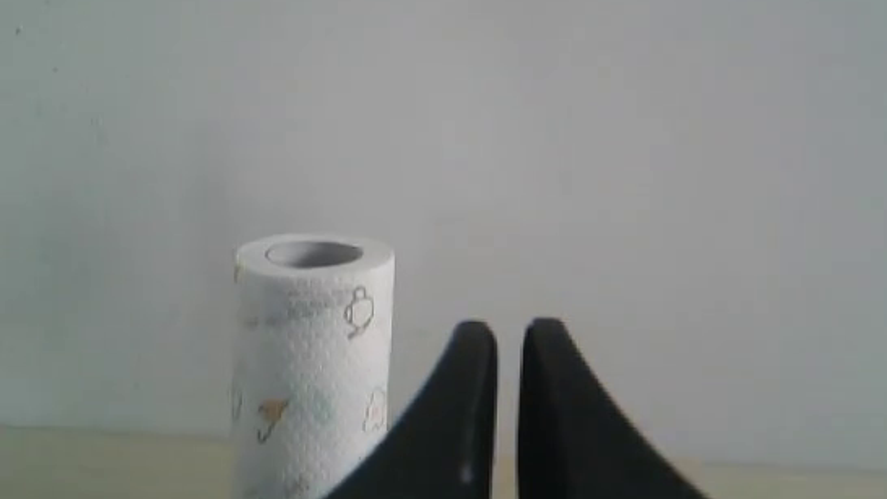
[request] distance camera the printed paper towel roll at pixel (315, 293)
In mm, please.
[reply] 395 millimetres.
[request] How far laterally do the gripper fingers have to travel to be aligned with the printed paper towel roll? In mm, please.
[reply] 96 millimetres to the left.
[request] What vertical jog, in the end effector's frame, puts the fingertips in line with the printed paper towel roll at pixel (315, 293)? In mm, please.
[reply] 126 millimetres down.
